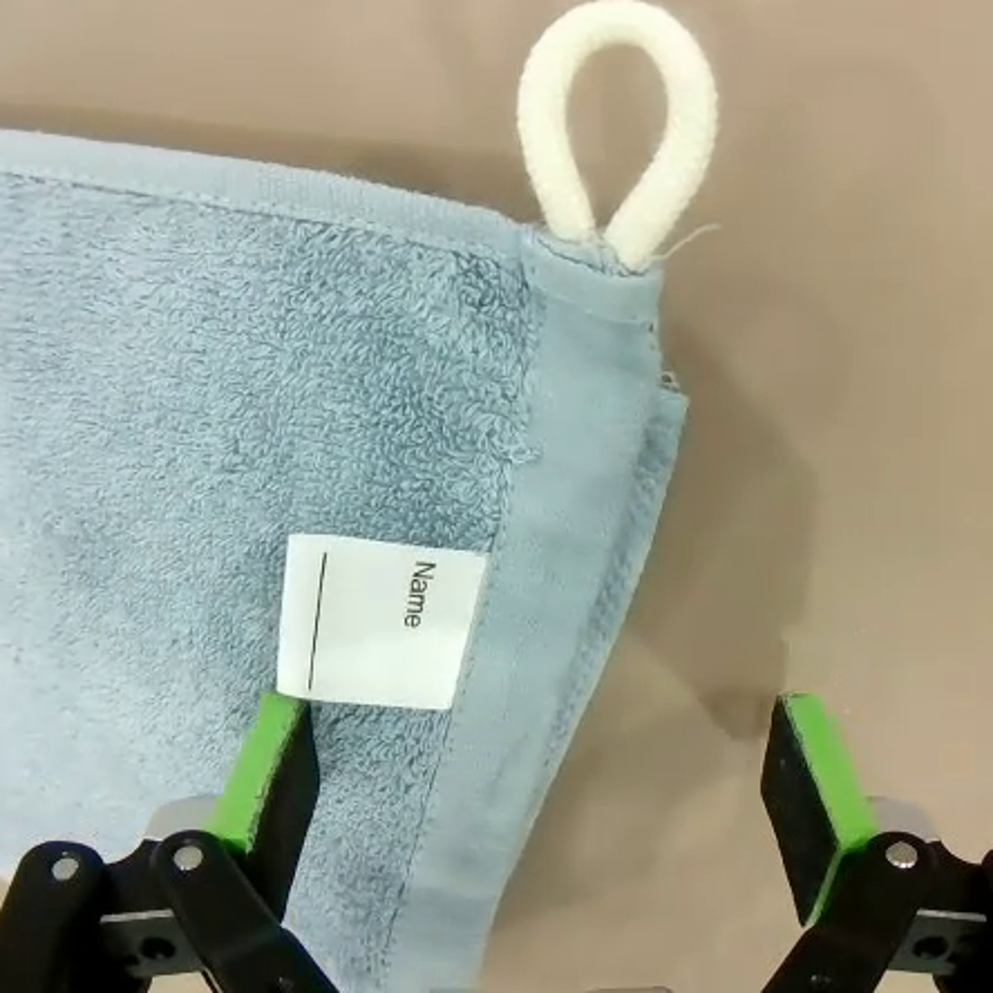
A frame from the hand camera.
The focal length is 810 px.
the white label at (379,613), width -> 3.3 cm
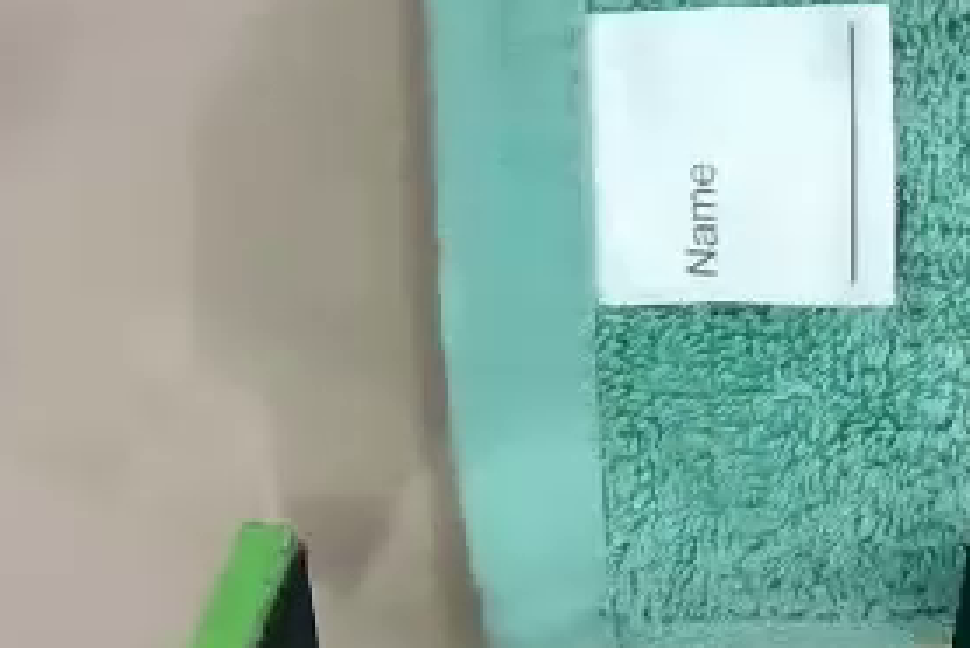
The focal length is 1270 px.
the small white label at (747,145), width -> 3.2 cm
